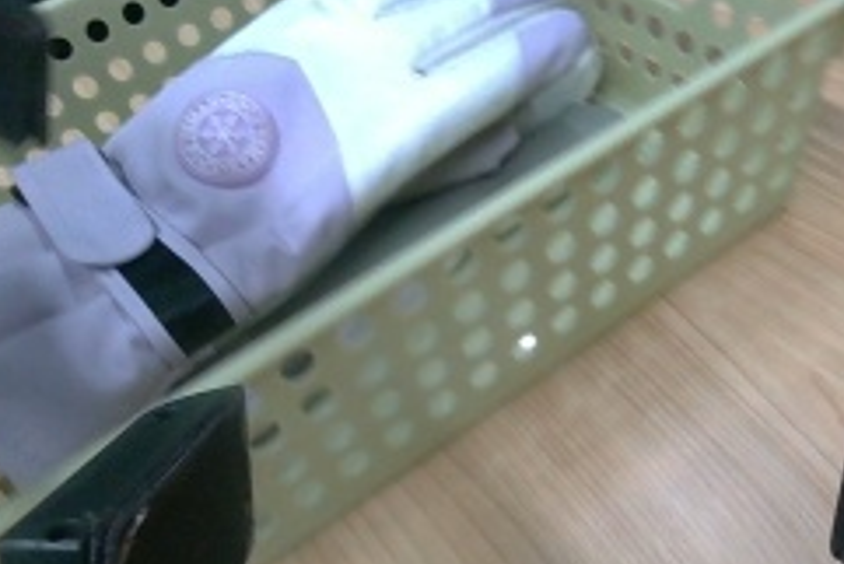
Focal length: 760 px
[request] The round embossed badge is fixed in place; which horizontal direction should the white-and-lilac fabric glove be shifted to reach it?
[reply] left
[request] Does the round embossed badge measure under 5cm across?
[reply] yes
